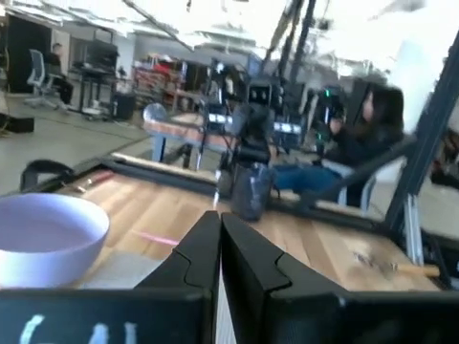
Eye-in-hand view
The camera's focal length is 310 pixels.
forward gap from the fingertips along the approach axis to the bowl at (x=35, y=233)	10.8 inches
alignment offset from the gripper axis to the bowl at (x=35, y=233)	left 9.2 inches, then down 6.6 inches
